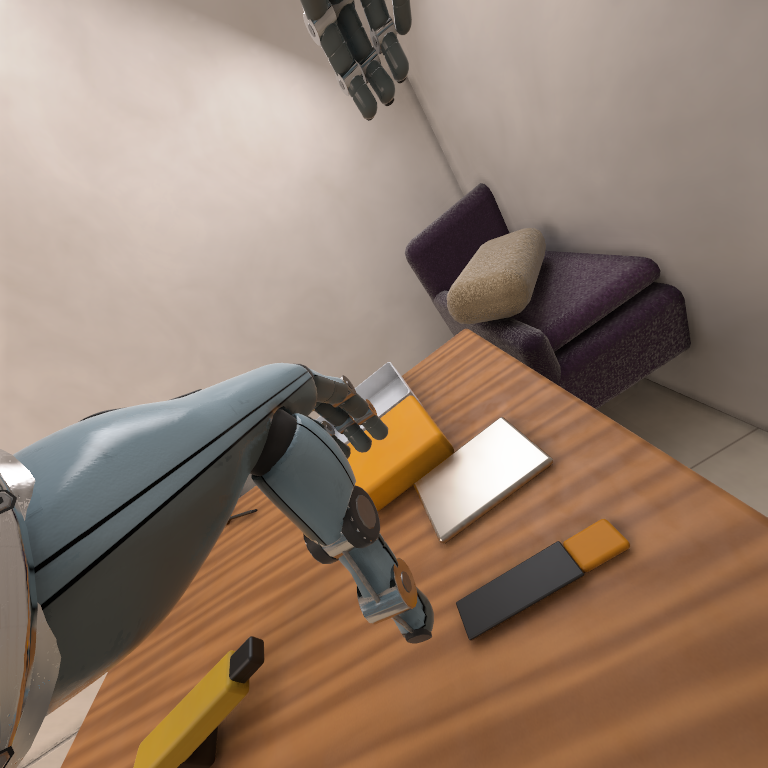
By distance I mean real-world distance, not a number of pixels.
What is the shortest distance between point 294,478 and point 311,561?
1.624ft

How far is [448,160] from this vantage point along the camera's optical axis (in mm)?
1318

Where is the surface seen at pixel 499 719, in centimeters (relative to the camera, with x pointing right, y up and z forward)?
(9.8, -28.4, 24.8)

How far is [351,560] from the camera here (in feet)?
0.368

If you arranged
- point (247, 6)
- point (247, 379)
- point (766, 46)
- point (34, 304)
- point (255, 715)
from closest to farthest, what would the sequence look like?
point (247, 379) → point (255, 715) → point (766, 46) → point (247, 6) → point (34, 304)

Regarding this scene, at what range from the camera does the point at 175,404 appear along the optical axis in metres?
0.073

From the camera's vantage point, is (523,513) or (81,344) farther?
(81,344)

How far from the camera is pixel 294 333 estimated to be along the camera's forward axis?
154.2 cm

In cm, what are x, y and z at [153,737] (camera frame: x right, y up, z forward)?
(-27.9, -42.8, 35.5)

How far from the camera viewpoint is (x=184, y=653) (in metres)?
0.534

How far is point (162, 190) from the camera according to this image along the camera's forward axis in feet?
3.910

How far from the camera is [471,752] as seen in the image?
245 millimetres

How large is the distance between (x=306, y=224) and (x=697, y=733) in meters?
1.592

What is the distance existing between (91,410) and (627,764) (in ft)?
7.058

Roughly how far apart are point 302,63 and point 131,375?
156.5cm

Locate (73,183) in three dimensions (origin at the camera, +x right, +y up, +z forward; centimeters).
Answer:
(-120.3, 77.7, 113.5)

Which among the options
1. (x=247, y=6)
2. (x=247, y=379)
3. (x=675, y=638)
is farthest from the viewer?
(x=247, y=6)

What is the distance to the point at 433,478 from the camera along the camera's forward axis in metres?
0.452

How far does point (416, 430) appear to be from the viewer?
1.597 ft

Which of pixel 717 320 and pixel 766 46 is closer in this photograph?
pixel 766 46

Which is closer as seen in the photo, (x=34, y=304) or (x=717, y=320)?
(x=717, y=320)

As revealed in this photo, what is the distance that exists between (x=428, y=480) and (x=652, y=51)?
83.9cm

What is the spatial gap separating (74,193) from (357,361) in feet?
4.386
